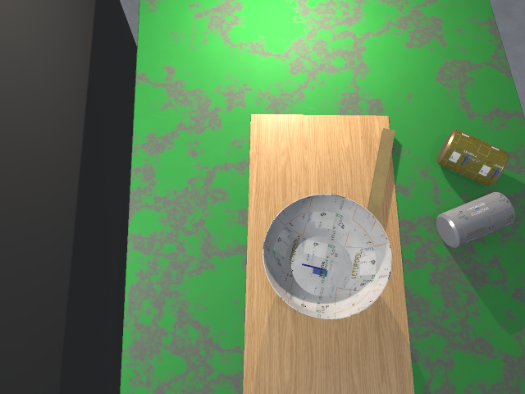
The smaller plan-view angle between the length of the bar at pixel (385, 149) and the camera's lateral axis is 75°.
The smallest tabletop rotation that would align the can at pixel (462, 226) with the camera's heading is 68°.
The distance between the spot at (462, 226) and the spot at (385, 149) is 0.211 m.
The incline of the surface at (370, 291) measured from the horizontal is 61°.
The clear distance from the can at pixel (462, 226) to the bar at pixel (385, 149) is 0.102 m.
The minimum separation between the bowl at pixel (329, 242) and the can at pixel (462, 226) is 0.126 m.
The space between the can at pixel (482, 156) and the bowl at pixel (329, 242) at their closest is 0.200 m.
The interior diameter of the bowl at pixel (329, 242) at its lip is 0.213 m.
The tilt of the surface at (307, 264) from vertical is 90°.
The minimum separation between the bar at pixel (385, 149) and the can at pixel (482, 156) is 0.088 m.
